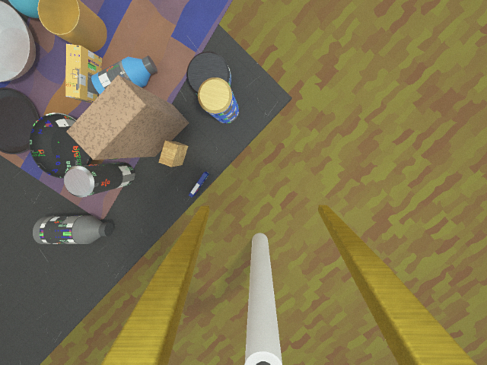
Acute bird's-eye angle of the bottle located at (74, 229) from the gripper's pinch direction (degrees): 1°
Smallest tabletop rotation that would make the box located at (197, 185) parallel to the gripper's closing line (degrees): 54°
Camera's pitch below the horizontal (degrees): 81°
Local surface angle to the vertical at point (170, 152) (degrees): 90°
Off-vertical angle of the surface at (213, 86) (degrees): 90°
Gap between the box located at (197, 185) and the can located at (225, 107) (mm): 110 millimetres
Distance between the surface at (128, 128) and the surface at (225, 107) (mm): 141 millimetres
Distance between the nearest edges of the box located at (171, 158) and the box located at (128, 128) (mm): 9 millimetres
